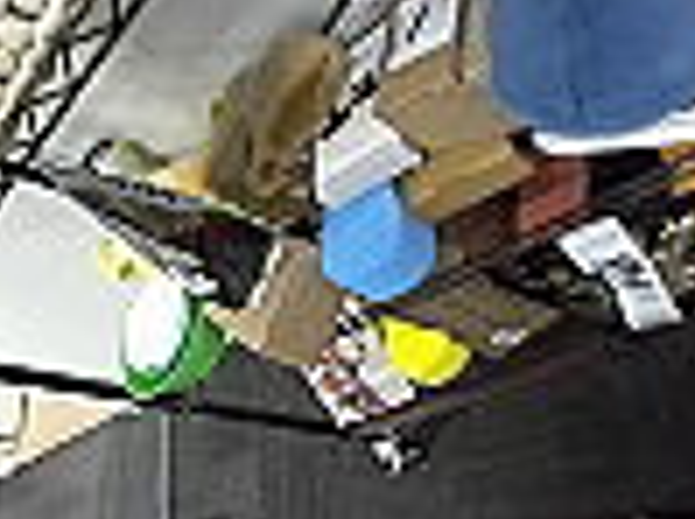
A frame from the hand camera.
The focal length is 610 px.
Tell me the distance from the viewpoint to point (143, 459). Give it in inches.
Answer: Approx. 82.2 in.
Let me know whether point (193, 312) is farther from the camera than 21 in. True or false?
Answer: True.
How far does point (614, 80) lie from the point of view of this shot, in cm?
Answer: Approx. 33.8 cm.
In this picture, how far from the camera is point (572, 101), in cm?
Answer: Approx. 36.3 cm.
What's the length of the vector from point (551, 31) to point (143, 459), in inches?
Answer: Approx. 82.0 in.
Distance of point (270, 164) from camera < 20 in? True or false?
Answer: False.
